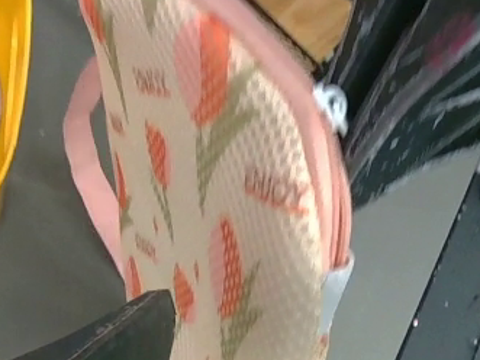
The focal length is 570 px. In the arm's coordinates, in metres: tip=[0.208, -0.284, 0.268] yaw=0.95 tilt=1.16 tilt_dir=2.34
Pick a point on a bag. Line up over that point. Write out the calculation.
Bag: at (228, 246)
Where the gripper would land: (325, 304)
Gap right in the picture ≈ -0.027 m
Gap up in the picture ≈ 0.014 m
Picture right, in the arm's axes = (cos(yaw), sin(yaw)) = (cos(0.95), sin(0.95)) = (0.582, 0.813)
Picture up, in the arm's axes = (-sin(yaw), cos(yaw)) = (-0.813, 0.582)
Move = gap right × picture right + gap up × picture up = -0.027 × (0.582, 0.813) + 0.014 × (-0.813, 0.582) = (-0.027, -0.014) m
Goal = tip + move = (0.208, -0.284) + (-0.027, -0.014) = (0.181, -0.298) m
Distance to move = √((-0.027)² + (-0.014)²) = 0.030 m
Lined up to begin with (within 0.02 m)? 0.030 ≥ 0.02, so no
